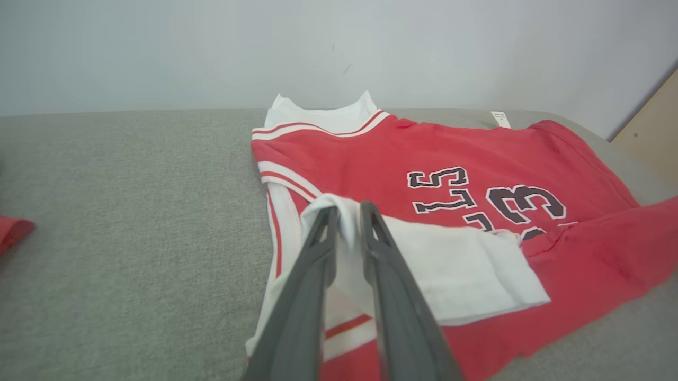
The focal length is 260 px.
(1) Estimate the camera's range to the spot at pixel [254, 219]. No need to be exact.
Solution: 18 centimeters
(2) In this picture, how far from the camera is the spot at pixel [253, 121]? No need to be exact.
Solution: 29 centimeters
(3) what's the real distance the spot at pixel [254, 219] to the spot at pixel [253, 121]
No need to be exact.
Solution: 15 centimeters
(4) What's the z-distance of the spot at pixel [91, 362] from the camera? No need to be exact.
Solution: 11 centimeters
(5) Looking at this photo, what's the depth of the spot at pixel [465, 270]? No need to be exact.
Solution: 13 centimeters
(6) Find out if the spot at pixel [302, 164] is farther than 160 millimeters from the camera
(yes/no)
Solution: yes
